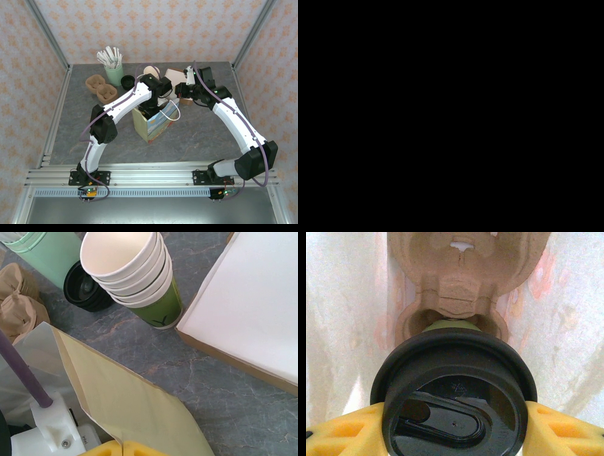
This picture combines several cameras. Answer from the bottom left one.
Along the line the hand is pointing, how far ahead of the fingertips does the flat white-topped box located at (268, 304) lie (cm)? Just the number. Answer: 21.5
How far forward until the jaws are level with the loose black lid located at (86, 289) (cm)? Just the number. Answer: 38.4
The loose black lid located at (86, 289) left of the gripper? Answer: yes
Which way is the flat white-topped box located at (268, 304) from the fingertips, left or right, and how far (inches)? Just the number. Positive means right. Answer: 6.8
